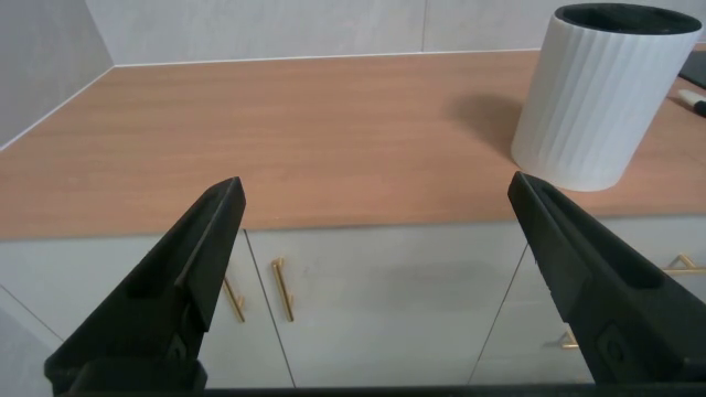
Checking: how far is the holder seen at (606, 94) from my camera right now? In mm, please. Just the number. 405
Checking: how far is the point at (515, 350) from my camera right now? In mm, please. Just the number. 786
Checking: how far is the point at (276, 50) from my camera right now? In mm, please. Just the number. 918
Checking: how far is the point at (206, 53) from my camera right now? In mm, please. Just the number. 914
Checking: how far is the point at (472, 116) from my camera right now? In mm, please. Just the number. 672
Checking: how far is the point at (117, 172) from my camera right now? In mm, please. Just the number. 541
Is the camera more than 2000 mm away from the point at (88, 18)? no
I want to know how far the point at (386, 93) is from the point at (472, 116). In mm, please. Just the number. 190
